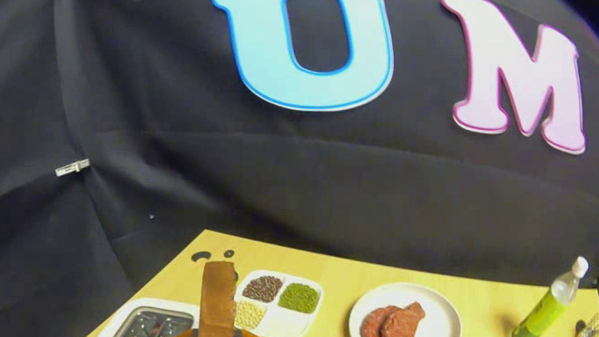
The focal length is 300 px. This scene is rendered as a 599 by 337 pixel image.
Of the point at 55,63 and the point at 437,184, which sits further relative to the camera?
the point at 55,63

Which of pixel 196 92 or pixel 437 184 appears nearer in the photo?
pixel 437 184

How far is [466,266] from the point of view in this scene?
56.8 centimetres

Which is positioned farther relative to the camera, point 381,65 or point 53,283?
point 53,283

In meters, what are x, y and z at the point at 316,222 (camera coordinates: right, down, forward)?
(0.040, 0.133, 0.649)

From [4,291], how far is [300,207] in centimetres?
79.2

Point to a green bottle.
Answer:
(544, 308)

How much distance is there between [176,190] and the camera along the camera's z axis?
29.21 inches

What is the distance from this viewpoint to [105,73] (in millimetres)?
658

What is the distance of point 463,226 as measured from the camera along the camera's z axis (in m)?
0.55

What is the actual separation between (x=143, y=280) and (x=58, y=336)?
0.36 metres

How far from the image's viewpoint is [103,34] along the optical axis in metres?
0.61

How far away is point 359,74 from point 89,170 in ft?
2.53

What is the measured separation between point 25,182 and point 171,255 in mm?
505

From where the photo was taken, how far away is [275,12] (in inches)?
19.72

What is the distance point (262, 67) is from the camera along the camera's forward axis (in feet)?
1.82

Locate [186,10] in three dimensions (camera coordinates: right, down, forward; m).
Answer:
(-0.214, -0.417, 0.543)

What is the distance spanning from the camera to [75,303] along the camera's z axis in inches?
23.30
